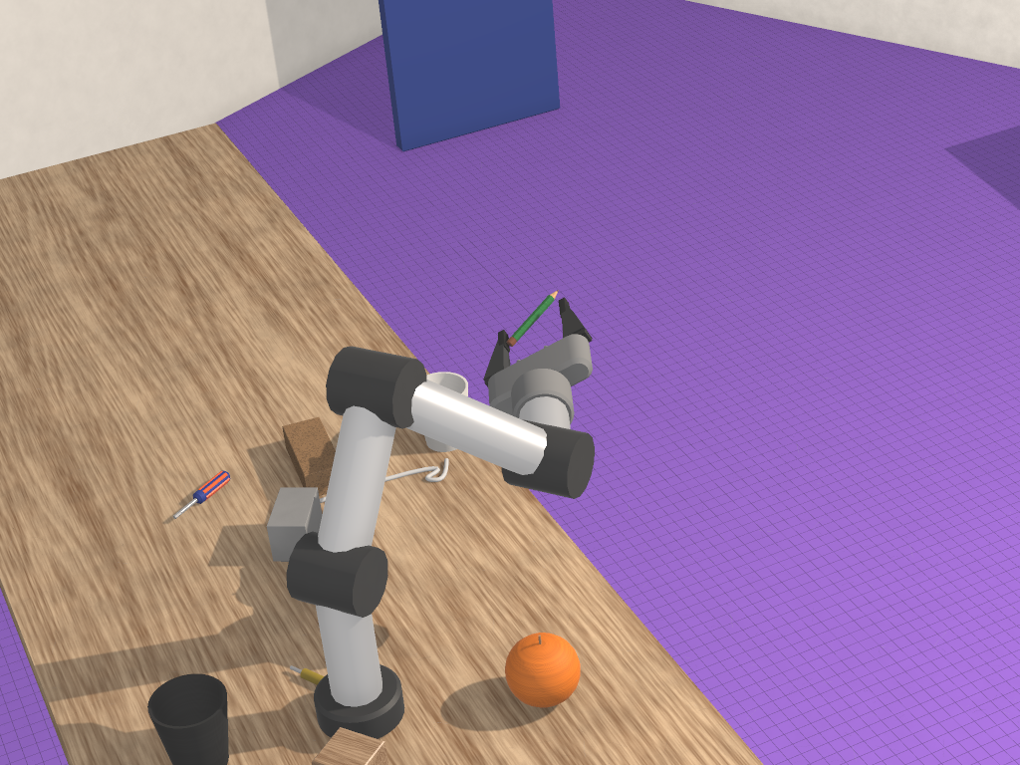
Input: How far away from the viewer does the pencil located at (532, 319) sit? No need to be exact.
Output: about 206 cm
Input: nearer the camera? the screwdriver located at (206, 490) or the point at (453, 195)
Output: the screwdriver located at (206, 490)
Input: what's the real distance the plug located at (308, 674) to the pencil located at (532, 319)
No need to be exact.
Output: about 46 cm
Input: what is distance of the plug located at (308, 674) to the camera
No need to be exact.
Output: about 190 cm
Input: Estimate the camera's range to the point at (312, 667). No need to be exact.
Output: about 192 cm
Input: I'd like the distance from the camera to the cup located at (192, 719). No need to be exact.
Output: about 182 cm
